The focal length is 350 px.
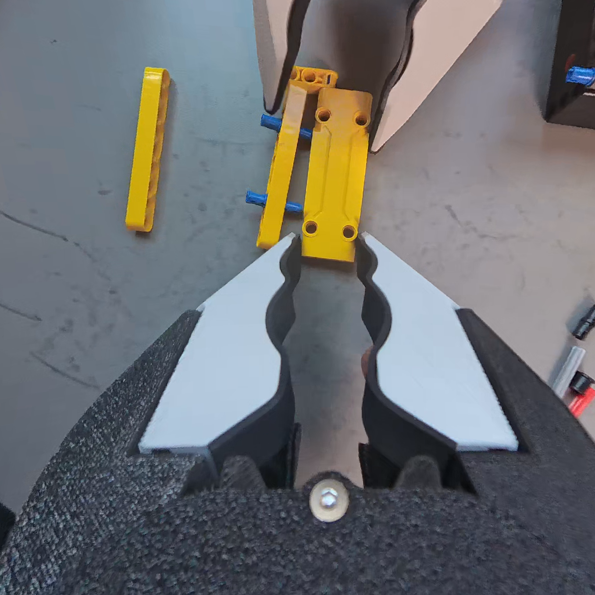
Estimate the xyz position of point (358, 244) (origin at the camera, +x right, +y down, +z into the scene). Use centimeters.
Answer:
(2.5, -2.1, 13.5)

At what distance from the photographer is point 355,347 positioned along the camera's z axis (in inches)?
6.09

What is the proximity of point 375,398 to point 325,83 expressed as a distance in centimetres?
13.3

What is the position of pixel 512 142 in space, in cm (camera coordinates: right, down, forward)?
(9.6, -6.9, 14.1)

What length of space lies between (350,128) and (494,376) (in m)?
0.116

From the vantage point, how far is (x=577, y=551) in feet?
0.159

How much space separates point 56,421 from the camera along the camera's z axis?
0.565 feet

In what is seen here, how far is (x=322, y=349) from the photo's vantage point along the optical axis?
15.7 centimetres

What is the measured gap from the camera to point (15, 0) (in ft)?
0.544

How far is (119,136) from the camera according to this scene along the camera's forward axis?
163 millimetres

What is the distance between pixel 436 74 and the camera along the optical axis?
4.52 inches

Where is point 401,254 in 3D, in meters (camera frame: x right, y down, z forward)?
(0.047, -0.019, 0.150)

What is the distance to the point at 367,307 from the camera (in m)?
0.110

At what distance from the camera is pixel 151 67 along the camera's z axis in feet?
0.501

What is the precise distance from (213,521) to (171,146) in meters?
0.153
